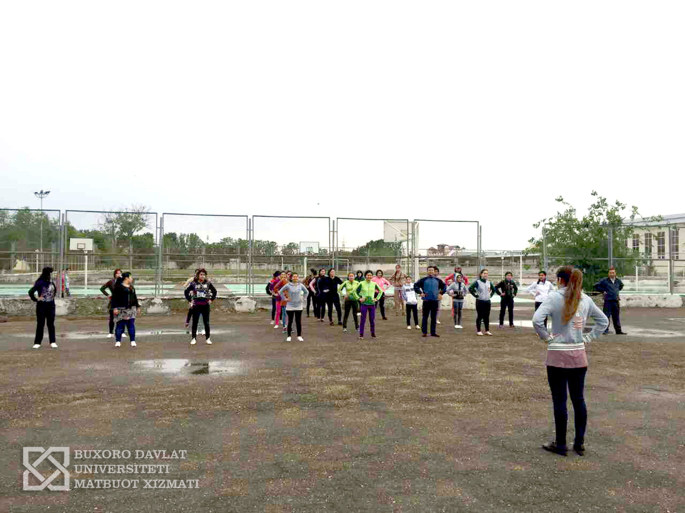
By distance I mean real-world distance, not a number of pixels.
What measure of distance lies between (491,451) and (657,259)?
23950 mm

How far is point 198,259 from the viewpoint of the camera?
19719 mm

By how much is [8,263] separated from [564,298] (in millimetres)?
19827

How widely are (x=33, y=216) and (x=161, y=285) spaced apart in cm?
516

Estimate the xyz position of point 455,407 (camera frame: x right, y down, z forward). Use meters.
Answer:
(1.40, 1.87, 6.38)

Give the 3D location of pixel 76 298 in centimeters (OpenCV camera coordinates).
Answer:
(-959, 153, 1862)

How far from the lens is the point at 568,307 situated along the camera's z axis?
488 cm

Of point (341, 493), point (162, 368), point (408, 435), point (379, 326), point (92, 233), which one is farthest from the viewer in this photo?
point (92, 233)

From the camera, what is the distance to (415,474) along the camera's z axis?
14.0 ft

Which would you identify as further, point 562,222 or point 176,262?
point 562,222

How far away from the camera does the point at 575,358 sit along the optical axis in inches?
189

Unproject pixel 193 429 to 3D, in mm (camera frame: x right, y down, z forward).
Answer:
(-1578, 1836, 5473)

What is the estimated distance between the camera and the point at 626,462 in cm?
455

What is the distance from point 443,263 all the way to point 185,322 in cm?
1134

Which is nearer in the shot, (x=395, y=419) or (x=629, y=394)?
(x=395, y=419)

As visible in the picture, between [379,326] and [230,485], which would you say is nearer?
[230,485]

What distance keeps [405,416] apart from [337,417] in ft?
2.58

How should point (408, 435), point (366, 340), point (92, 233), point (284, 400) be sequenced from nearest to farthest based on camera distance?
point (408, 435) → point (284, 400) → point (366, 340) → point (92, 233)

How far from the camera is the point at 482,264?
73.6 ft

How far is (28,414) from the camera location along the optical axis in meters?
5.95

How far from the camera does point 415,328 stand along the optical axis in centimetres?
1532

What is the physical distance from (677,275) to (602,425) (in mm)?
24286

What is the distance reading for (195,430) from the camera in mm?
5449
